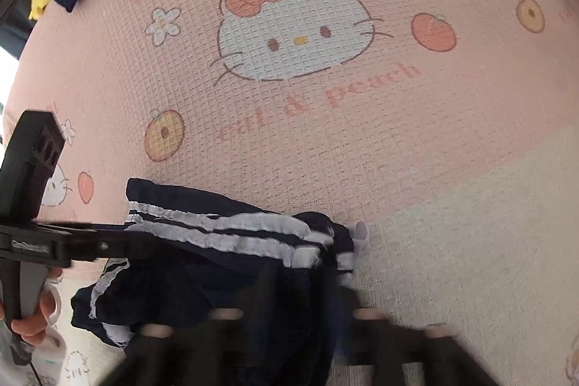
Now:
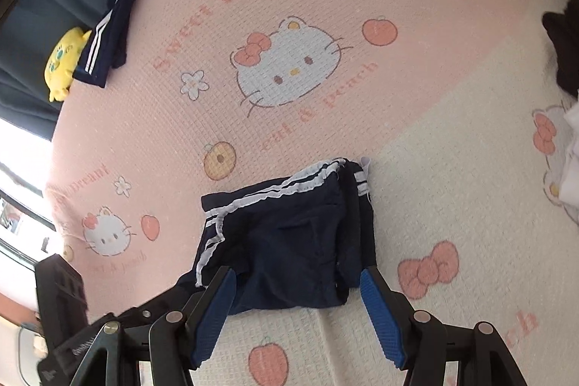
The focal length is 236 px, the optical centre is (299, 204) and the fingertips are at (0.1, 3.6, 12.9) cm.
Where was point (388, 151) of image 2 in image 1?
[404, 223]
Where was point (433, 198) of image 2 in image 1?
[432, 318]
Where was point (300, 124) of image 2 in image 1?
[281, 117]
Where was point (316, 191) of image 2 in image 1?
[263, 262]
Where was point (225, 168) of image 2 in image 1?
[166, 148]
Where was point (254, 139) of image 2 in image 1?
[213, 119]
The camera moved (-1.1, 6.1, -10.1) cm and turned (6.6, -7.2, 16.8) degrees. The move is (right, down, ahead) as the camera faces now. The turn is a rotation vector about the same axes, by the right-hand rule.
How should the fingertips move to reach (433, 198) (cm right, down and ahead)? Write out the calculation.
In image 1: (432, 318)
Lens distortion: too large to triangulate
Depth: about 18.0 cm
Right of the camera: about 11.5 cm
Down from the camera: about -0.5 cm
Offset = (right, down, depth) - fingertips = (11.5, -0.5, 18.0) - (0.1, 3.6, 12.9) = (11.4, -4.1, 5.1) cm
Between the fingers? no
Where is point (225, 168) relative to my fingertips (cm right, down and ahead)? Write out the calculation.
In image 1: (166, 148)
Lens distortion: noticeable, but triangulation still works here
Corrected for the turn = (166, 148) rotated by (-6.6, 7.2, -16.8) degrees = (198, 212)
Parallax in y = 212 - 168 = 44 px
Pixels from centre = 212 - 204 = 8 px
Depth = (focal length * move down - pixels from centre * move ahead) / parallax = (236 * 6.1 - 8 * (-10.1)) / 44 = (1439.6 - (-80.8)) / 44 = 1520.4 / 44 = 34.6 cm
Right of the camera: about -11.3 cm
Down from the camera: about -5.5 cm
Offset = (right, down, depth) - fingertips = (-11.3, -5.5, 34.6) - (0.1, 3.6, 12.9) = (-11.4, -9.1, 21.7) cm
Between the fingers? no
